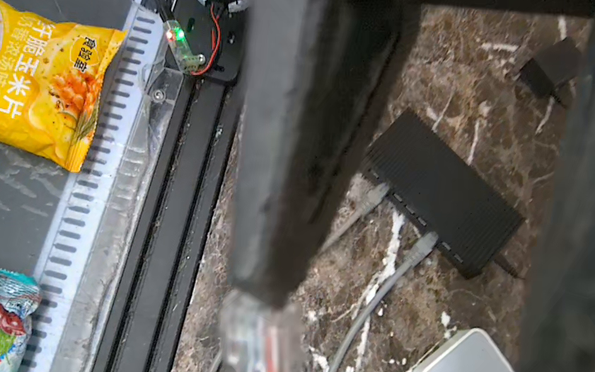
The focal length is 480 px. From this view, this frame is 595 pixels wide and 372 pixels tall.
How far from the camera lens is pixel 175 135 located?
1.417ft

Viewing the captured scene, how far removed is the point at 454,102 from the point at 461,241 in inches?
5.64

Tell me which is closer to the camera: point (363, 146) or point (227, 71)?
point (363, 146)

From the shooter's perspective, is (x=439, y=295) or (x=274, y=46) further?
(x=439, y=295)

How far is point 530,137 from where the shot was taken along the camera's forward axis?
0.488 meters

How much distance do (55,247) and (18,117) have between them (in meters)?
0.103

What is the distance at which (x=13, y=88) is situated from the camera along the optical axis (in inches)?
15.00

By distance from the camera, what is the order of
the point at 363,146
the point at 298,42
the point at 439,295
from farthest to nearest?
the point at 439,295 → the point at 363,146 → the point at 298,42

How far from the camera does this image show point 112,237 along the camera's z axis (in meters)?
0.394

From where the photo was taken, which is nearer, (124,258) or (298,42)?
(298,42)

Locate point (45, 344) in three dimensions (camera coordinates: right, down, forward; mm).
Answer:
(-201, 118, 361)

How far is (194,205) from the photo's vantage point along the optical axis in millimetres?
418

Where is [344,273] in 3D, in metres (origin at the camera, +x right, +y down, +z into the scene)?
(0.041, 0.073, 0.417)

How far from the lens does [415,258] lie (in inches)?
16.34

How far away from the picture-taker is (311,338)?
39.6 centimetres

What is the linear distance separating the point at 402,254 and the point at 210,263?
17.1 cm

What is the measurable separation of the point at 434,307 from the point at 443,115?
177mm

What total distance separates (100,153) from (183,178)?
7.6cm

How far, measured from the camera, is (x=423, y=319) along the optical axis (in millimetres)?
415

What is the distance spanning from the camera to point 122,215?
40.1cm

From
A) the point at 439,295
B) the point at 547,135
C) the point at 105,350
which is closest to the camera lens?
the point at 105,350

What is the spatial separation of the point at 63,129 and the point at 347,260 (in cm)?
26.4

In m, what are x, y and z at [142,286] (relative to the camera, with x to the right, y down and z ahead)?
(-0.130, 0.079, 0.387)
